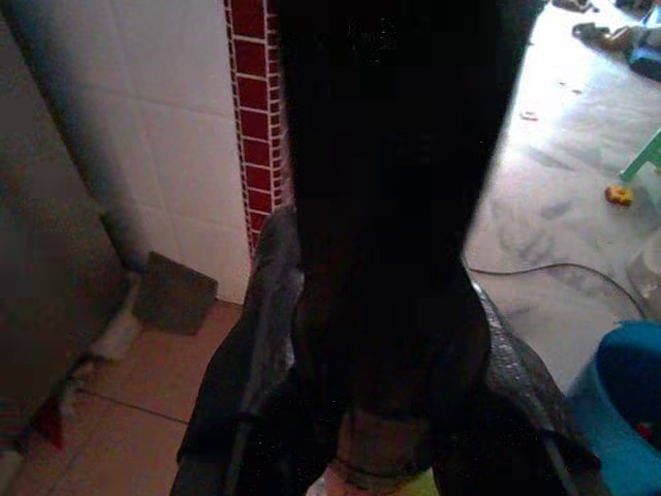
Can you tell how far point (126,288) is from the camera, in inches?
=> 35.6 in
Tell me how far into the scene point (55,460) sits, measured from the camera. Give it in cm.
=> 76.7 cm
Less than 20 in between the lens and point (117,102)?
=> No
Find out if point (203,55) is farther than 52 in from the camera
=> No
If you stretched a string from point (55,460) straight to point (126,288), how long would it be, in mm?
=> 333 mm
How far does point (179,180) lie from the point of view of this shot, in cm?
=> 79.7 cm
